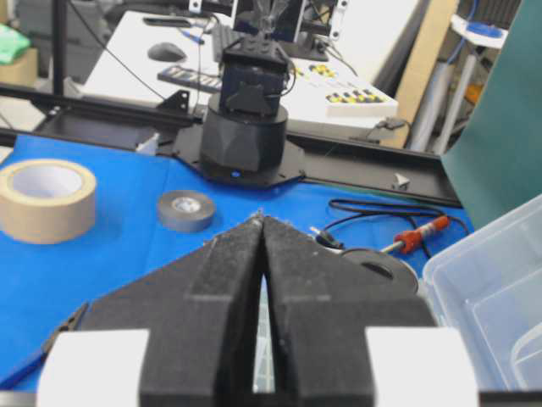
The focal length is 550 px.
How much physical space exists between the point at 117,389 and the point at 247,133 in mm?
671

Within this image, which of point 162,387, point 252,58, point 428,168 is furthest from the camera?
point 428,168

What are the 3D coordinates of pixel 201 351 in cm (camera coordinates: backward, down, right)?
(-7.9, 2.0, -0.9)

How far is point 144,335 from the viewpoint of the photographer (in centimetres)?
8.0

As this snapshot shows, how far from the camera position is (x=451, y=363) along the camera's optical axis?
77 millimetres

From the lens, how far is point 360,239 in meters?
0.68

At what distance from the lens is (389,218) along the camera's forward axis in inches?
28.88

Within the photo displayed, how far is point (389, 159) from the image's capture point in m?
0.92

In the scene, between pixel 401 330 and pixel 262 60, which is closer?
pixel 401 330

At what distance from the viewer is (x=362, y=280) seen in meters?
0.10

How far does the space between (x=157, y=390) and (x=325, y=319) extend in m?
0.03

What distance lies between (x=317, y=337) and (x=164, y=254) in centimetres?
54.3

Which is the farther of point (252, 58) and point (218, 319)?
point (252, 58)

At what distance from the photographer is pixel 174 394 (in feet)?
0.25

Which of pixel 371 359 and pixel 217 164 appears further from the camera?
pixel 217 164

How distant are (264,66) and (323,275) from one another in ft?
1.98

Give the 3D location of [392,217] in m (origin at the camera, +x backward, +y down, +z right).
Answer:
(-0.737, 0.008, 0.167)

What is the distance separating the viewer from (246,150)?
0.75 metres

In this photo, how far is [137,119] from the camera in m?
0.95

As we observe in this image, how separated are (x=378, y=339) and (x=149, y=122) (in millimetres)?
920

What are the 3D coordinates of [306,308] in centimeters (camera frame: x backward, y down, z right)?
(-9.0, 1.6, 0.6)

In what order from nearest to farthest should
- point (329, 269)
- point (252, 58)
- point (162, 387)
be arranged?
1. point (162, 387)
2. point (329, 269)
3. point (252, 58)
